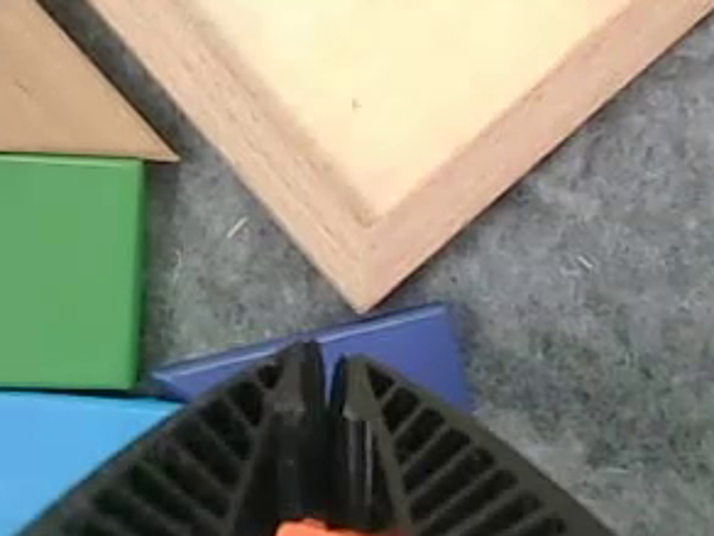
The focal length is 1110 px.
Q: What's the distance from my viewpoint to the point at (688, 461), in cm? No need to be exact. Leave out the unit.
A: 20
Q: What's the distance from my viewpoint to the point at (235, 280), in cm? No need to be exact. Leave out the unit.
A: 19
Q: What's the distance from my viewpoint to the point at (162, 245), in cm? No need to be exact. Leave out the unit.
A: 19
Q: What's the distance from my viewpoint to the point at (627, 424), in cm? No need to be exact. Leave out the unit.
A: 20
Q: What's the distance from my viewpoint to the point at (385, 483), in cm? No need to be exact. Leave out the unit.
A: 11
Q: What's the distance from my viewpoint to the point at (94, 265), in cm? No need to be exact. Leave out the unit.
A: 18
